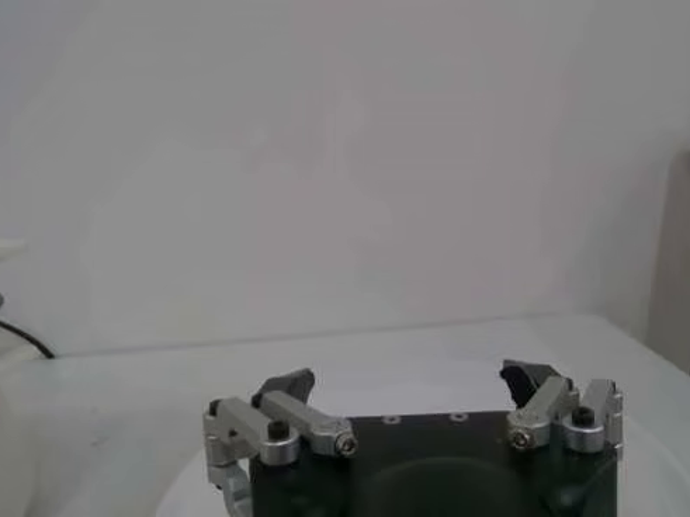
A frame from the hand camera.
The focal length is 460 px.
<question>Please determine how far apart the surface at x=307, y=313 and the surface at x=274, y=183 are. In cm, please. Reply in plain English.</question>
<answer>Best guess: 17.3 centimeters.</answer>
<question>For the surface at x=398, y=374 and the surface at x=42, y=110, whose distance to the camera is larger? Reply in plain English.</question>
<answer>It would be the surface at x=42, y=110.</answer>
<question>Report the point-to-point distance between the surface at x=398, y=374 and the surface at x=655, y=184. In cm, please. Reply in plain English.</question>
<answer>About 40.2 centimeters apart.</answer>
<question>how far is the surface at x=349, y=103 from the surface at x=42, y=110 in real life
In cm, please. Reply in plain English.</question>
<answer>About 35.6 centimeters apart.</answer>
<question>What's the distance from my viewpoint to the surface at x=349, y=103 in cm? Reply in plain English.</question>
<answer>That's 54.8 centimeters.</answer>
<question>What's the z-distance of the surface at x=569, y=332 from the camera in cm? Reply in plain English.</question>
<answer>53.8 centimeters.</answer>
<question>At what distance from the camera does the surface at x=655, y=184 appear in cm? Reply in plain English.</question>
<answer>It's 54.8 centimeters away.</answer>
